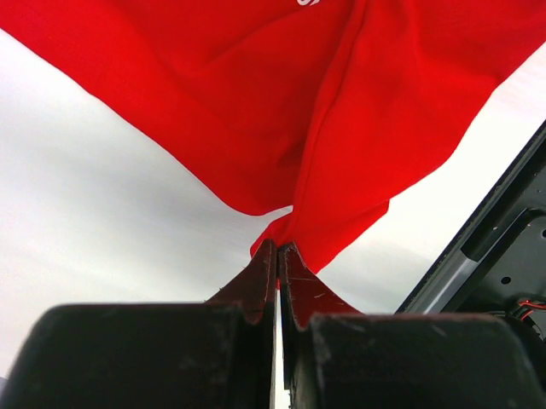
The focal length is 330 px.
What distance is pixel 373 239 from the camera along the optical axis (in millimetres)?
228

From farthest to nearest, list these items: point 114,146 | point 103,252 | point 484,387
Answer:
point 103,252
point 114,146
point 484,387

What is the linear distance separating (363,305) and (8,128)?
274 millimetres

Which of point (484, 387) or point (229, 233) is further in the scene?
point (229, 233)

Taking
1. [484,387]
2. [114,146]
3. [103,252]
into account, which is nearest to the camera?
[484,387]

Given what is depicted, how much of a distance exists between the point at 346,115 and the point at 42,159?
20.2 cm

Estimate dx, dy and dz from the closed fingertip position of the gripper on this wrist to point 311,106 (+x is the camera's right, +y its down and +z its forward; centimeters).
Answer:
(1.9, -7.6, 4.2)

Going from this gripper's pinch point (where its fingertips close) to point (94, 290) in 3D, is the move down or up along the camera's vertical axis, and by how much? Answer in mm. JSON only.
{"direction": "down", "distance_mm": 50}

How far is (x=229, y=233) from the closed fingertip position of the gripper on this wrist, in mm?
92

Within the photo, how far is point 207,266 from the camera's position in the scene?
0.812 ft

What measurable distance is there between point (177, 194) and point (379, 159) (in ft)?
0.435

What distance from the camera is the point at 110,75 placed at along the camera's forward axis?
19.6 centimetres

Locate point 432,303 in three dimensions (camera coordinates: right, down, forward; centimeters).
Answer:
(11.5, 7.3, 24.4)

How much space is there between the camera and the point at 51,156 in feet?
0.724

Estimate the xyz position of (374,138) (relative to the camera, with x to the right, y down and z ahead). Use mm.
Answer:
(56, -39, 194)

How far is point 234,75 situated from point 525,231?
0.207 meters

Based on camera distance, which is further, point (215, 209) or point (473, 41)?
point (215, 209)

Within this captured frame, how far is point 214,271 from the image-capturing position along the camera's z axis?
0.249m

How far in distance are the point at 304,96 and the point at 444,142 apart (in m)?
0.087

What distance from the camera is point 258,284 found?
0.092m

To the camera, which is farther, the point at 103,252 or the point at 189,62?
the point at 103,252

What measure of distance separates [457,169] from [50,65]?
0.256 metres

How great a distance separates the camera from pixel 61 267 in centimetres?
25.7

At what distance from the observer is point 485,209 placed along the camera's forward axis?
0.218 meters

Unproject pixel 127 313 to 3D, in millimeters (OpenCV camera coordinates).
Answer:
(-16, 11, 34)

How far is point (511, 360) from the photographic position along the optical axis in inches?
1.21

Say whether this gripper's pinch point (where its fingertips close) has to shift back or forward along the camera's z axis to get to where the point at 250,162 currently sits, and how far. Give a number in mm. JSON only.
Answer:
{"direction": "forward", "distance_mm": 58}
